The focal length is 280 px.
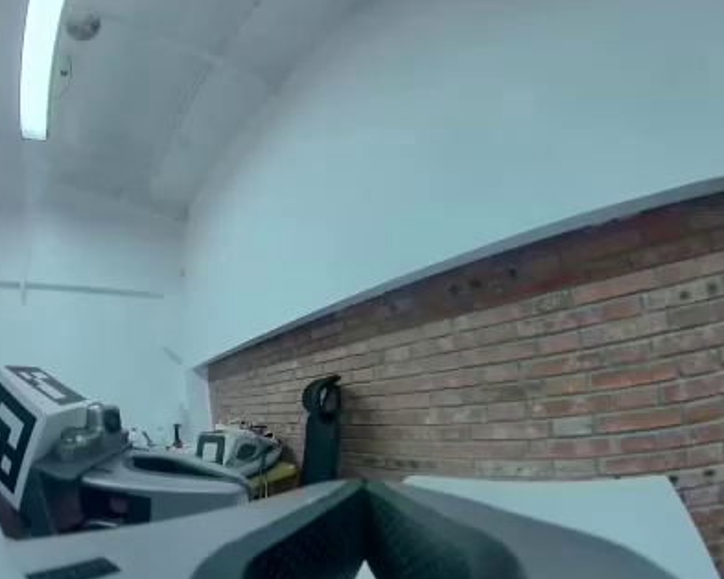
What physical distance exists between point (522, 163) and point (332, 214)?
69.5 cm

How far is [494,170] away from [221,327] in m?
1.682

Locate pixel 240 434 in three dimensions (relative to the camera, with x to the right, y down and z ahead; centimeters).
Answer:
(-53.5, 59.7, 103.9)

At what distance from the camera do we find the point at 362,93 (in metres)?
1.140

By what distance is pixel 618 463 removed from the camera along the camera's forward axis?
1.477ft

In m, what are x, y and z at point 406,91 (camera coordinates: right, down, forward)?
(0.152, -0.756, 0.977)

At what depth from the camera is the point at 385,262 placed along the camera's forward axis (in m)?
0.899

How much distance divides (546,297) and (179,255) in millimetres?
2810

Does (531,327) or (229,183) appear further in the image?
(229,183)

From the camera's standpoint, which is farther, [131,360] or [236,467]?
[131,360]

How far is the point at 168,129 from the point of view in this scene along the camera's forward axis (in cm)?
179.2

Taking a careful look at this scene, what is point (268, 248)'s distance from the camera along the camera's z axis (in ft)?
4.617

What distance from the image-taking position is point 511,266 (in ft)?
2.511

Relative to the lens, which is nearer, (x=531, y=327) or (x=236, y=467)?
(x=531, y=327)

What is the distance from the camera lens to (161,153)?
1.958 metres

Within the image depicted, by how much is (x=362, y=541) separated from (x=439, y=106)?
3.586 ft

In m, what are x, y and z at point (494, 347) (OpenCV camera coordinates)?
(0.391, 0.161, 0.752)

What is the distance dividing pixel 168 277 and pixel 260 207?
1396 mm

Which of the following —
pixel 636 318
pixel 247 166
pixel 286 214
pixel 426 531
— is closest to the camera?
pixel 426 531

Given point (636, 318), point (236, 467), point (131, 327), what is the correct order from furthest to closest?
1. point (131, 327)
2. point (236, 467)
3. point (636, 318)

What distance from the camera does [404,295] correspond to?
0.997m

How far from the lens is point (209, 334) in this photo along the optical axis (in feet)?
5.995

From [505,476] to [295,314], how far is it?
99.6 centimetres
